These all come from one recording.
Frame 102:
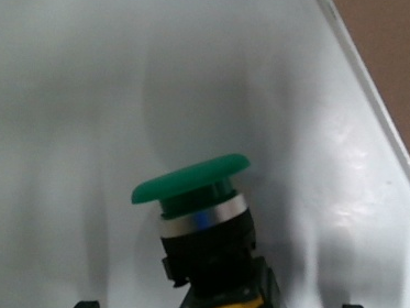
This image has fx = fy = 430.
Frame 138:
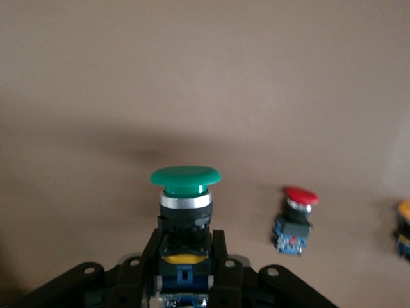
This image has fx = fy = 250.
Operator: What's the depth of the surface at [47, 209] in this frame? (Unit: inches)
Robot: Approx. 12 in
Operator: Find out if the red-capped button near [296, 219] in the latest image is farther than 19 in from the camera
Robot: No
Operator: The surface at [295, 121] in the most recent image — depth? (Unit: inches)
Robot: Approx. 12 in
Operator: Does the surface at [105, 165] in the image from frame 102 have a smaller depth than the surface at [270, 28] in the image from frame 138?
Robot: Yes
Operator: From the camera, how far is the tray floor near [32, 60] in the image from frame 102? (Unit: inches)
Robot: Approx. 7 in
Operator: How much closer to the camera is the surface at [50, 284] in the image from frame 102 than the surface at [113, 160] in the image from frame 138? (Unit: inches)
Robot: 5 in
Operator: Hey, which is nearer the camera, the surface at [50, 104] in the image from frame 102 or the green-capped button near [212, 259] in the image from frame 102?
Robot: The green-capped button near [212, 259] in the image from frame 102
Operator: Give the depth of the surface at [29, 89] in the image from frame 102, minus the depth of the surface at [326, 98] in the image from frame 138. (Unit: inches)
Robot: -5 in
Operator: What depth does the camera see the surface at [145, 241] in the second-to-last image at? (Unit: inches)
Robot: Approx. 7 in
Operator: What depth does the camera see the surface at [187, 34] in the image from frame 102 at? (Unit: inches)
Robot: Approx. 6 in
